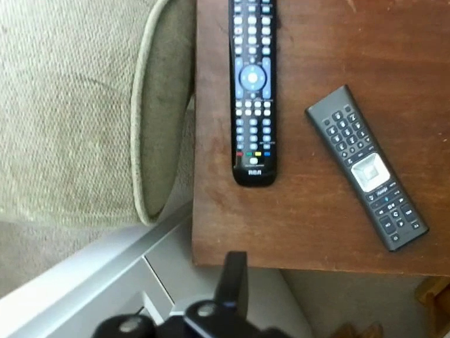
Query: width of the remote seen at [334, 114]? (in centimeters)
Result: 4.5
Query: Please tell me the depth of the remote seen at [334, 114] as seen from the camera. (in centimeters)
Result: 45.3
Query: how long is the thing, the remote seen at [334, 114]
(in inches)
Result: 7.1
